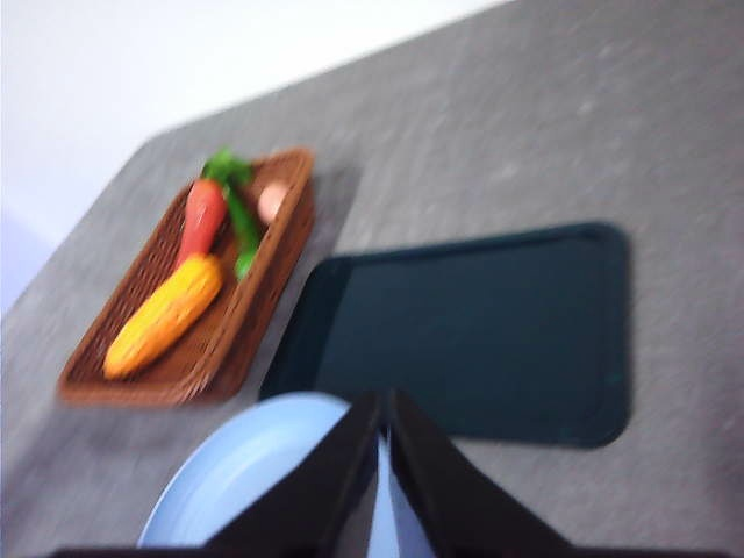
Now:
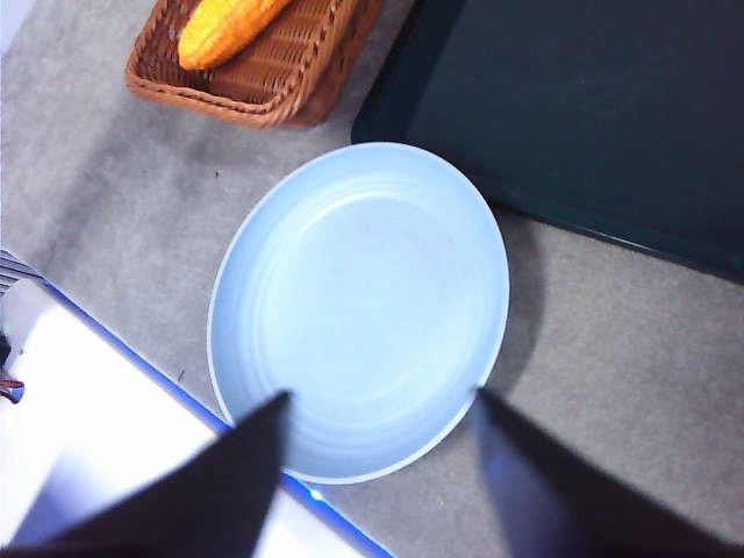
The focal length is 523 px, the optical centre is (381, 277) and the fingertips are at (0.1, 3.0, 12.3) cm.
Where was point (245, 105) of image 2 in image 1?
[161, 389]
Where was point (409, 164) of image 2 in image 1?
[309, 412]
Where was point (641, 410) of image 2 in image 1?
out of view
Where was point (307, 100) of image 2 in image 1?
[214, 378]
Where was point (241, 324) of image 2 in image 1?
out of view
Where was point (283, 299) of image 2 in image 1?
out of view
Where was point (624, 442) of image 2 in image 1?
out of view
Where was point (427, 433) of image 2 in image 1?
out of view
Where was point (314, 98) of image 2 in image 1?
[222, 376]
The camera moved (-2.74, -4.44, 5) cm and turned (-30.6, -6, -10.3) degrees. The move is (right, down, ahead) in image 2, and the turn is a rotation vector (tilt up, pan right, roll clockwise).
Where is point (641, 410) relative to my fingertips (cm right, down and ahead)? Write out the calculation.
In image 1: out of view, so can't triangulate
Depth by eye ≈ 23.6 cm
Right of the camera = (x - centre x) * depth / focal length = (641 - 381) * 23.6 / 523 = 11.7 cm
Down from the camera = (y - centre y) * depth / focal length = (410 - 277) * 23.6 / 523 = 6.0 cm
Offset = (right, down, depth) - fingertips = (11.7, 6.0, 23.6) - (0.1, 3.0, 12.3) = (11.6, 3.0, 11.3) cm
Between the fingers? no
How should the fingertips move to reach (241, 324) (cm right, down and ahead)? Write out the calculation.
In image 1: out of view, so can't triangulate
Depth by eye ≈ 34.5 cm
Right of the camera = (x - centre x) * depth / focal length = (241 - 381) * 34.5 / 523 = -9.2 cm
Down from the camera = (y - centre y) * depth / focal length = (324 - 277) * 34.5 / 523 = 3.1 cm
Offset = (right, down, depth) - fingertips = (-9.2, 3.1, 34.5) - (0.1, 3.0, 12.3) = (-9.3, 0.1, 22.2) cm
Between the fingers? no
